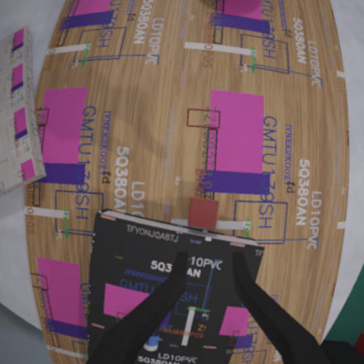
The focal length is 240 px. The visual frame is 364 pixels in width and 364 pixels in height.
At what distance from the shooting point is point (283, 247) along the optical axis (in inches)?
9.42

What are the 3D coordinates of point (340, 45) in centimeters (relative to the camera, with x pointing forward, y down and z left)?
(24.0, -19.8, -21.7)

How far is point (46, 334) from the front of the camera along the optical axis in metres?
0.243

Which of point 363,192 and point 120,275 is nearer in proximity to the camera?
point 120,275

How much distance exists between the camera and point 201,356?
207mm

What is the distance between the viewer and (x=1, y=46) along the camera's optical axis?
0.724 ft

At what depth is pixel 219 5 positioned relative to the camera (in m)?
0.239

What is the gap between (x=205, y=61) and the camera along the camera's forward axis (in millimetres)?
240

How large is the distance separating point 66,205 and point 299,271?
10.95 inches

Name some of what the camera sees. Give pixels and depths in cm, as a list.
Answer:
- book (198, 312): 20.7 cm
- box (13, 112): 22.0 cm
- block (203, 213): 21.4 cm

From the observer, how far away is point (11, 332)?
0.416 metres

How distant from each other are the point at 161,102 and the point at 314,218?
0.215 meters

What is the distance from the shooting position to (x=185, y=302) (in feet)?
0.679

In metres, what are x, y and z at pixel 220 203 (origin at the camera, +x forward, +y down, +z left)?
(0.240, 0.022, -0.040)

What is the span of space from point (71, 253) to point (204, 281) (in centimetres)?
15.2

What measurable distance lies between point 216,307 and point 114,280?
0.102 meters
